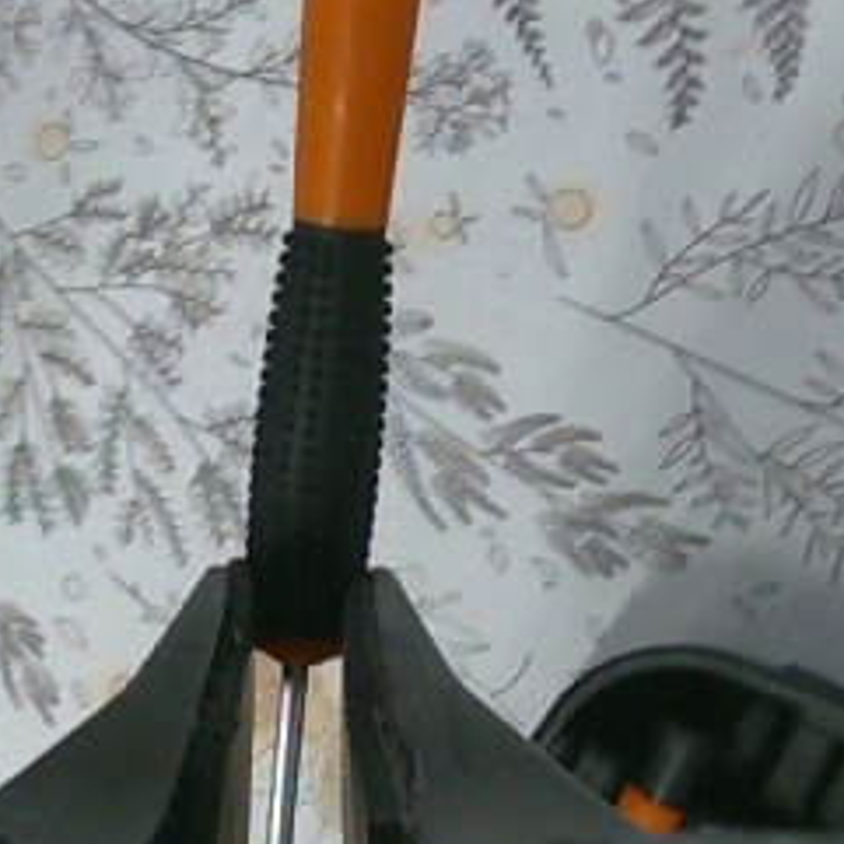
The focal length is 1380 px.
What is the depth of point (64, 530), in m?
0.338
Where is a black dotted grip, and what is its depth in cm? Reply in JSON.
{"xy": [320, 411], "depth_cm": 13.4}
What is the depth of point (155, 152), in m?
0.326
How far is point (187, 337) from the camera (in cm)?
32.1
